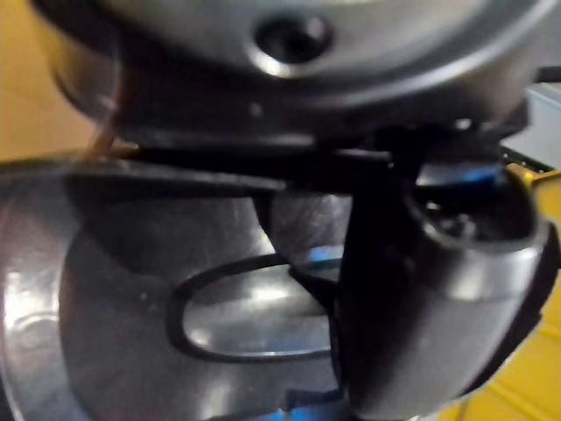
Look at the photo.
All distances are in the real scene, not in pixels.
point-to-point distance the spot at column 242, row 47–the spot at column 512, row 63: 8 cm.
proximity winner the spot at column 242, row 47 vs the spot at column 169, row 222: The spot at column 242, row 47.
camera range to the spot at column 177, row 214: 7 cm.
